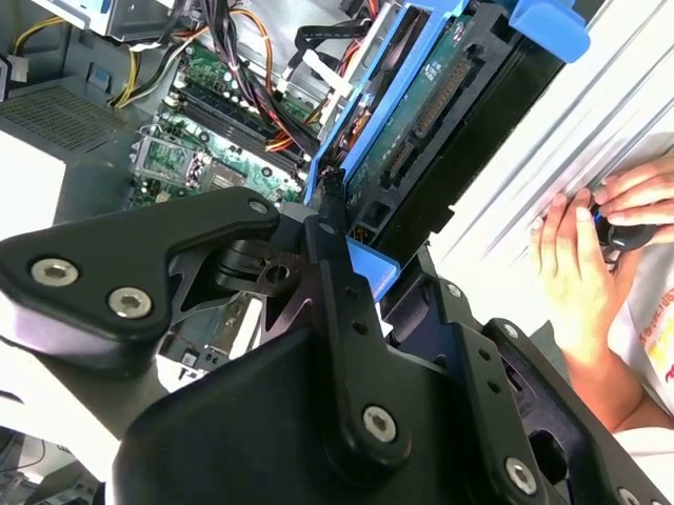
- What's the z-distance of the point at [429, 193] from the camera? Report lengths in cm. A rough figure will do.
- 12 cm
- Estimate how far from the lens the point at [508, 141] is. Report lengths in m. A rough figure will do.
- 0.44 m
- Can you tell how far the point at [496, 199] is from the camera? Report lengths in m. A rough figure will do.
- 0.47 m
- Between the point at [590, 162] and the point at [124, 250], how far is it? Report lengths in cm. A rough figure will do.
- 49 cm
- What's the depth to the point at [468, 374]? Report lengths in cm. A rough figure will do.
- 8 cm
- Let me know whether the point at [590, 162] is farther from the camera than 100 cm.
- nope
